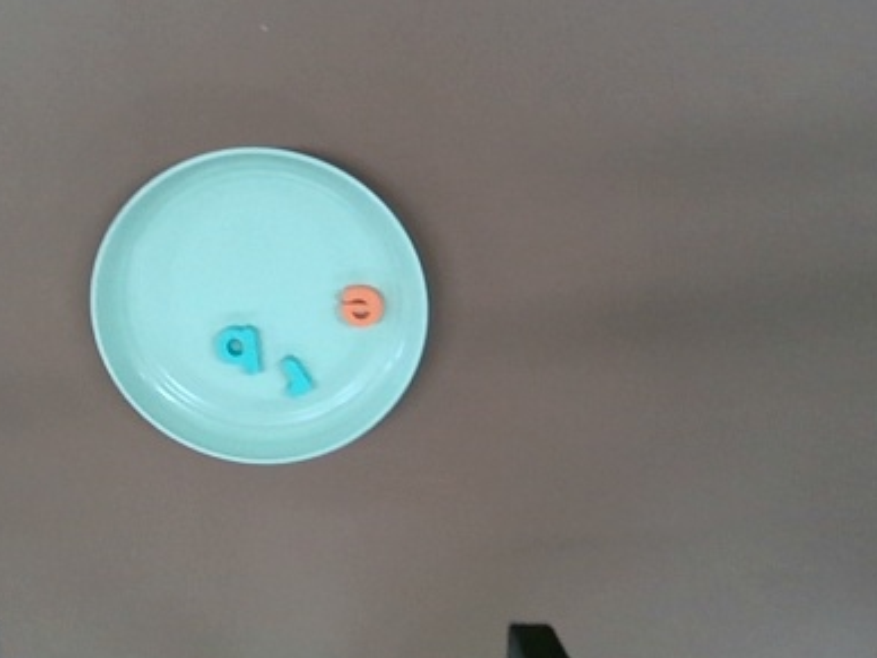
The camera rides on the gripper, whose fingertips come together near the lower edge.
The lateral correction needed for the round mint-green plate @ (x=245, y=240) is to the left.
To be aimed dead at the round mint-green plate, I should move in my camera view up.
The approach-axis offset between the TCP and the round mint-green plate is 0.37 m.
